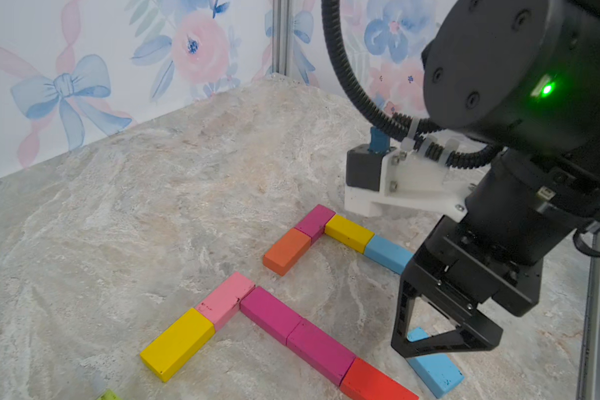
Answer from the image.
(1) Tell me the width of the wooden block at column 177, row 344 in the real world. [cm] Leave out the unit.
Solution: 3.4
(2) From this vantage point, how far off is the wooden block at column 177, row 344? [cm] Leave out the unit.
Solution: 30.0
